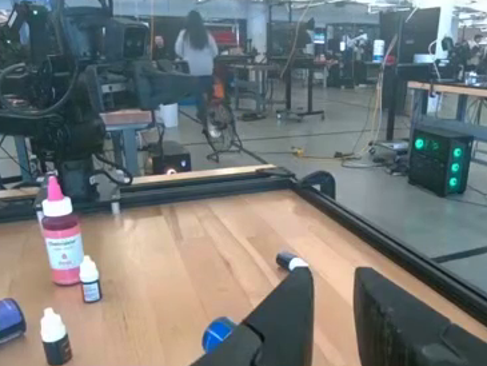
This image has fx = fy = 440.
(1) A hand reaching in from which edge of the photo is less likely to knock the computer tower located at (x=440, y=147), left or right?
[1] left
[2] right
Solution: 1
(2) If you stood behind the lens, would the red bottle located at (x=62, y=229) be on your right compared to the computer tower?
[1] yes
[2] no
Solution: 2
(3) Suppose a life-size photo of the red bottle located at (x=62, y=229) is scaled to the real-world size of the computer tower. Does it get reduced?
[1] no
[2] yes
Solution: 1
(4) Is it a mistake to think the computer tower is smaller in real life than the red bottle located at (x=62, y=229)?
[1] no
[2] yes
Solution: 2
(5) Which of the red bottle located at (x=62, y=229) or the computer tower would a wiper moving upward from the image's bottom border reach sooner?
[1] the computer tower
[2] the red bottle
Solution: 2
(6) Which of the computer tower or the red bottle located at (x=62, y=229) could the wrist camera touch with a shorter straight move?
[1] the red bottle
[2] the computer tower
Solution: 1
